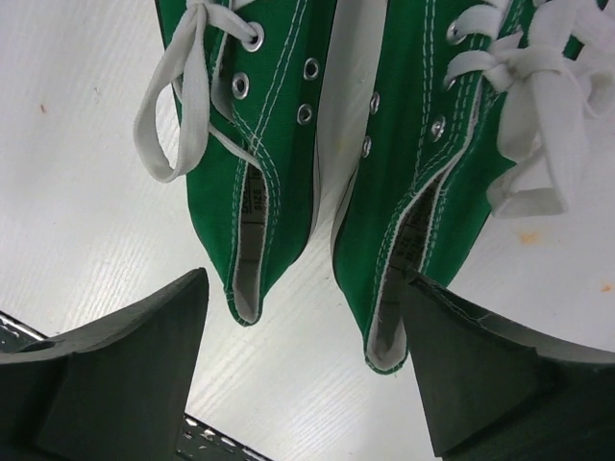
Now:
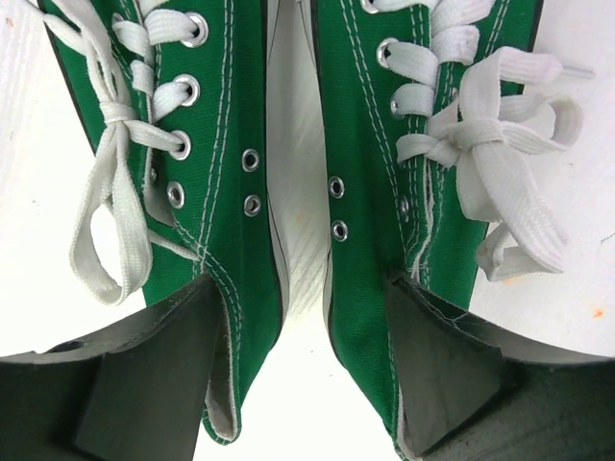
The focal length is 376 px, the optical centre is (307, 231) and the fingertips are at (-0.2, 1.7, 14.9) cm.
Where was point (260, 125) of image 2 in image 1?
[326, 39]
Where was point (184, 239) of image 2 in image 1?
[240, 130]
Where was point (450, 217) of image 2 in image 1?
[484, 142]
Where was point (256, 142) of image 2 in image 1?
[319, 53]
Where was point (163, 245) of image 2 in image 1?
[217, 137]
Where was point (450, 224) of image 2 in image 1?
[482, 149]
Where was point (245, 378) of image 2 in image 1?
[270, 275]
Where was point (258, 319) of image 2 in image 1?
[290, 226]
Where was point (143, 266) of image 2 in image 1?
[198, 148]
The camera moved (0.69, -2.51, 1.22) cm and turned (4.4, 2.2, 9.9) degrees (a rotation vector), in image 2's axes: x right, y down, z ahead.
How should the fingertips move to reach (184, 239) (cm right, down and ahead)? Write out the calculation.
Same point in image 1: (240, 130)
Lens distortion: small
Corrected for the turn = (240, 130) rotated by (-4.4, -2.2, -9.9) degrees = (212, 174)
Parallax in y = 174 - 239 = -65 px
Pixels from centre = 174 - 231 = -57 px
Depth = (focal length * move down - pixels from centre * move ahead) / parallax = (376 * (-2.51) - (-57) * 1.22) / (-65) = (-943.76 - (-69.54)) / (-65) = -874.22 / (-65) = 13.4 cm
Right of the camera = (x - centre x) * depth / focal length = (184 - 307) * 13.4 / 376 = -4.4 cm
Down from the camera = (y - centre y) * depth / focal length = (239 - 231) * 13.4 / 376 = 0.3 cm
Offset = (right, down, depth) - fingertips = (-4.4, 0.3, 13.4) - (-0.2, 1.7, 14.9) = (-4.2, -1.4, -1.5) cm
Between the fingers? no
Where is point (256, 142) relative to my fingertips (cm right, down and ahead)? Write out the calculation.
Same point in image 1: (319, 53)
Lens distortion: small
Corrected for the turn = (319, 53) rotated by (-4.4, -2.2, -9.9) degrees = (277, 89)
Parallax in y = 89 - 142 = -53 px
Pixels from centre = 89 - 231 = -142 px
Depth = (focal length * move down - pixels from centre * move ahead) / parallax = (376 * (-2.51) - (-142) * 1.22) / (-53) = (-943.76 - (-173.24)) / (-53) = -770.52 / (-53) = 14.5 cm
Right of the camera = (x - centre x) * depth / focal length = (256 - 307) * 14.5 / 376 = -2.0 cm
Down from the camera = (y - centre y) * depth / focal length = (142 - 231) * 14.5 / 376 = -3.4 cm
Offset = (right, down, depth) - fingertips = (-2.0, -3.4, 14.5) - (-0.2, 1.7, 14.9) = (-1.8, -5.1, -0.4) cm
Between the fingers? no
